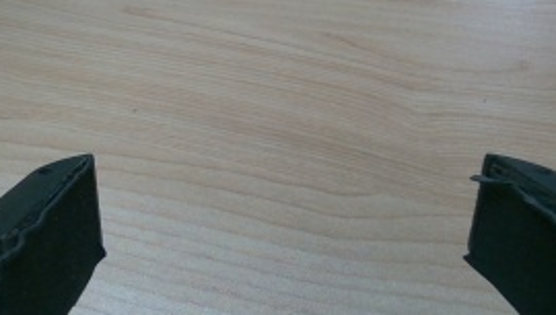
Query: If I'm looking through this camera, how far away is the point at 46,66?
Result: Approximately 22 cm.
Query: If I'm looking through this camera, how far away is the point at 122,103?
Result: Approximately 20 cm.
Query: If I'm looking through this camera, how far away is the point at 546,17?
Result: Approximately 25 cm.
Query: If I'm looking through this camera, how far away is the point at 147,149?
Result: Approximately 19 cm.
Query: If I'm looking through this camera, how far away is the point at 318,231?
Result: Approximately 17 cm.
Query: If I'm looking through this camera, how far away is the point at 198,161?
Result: Approximately 18 cm.
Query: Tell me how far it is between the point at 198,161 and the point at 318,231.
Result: Approximately 6 cm.
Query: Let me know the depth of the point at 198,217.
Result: Approximately 17 cm.
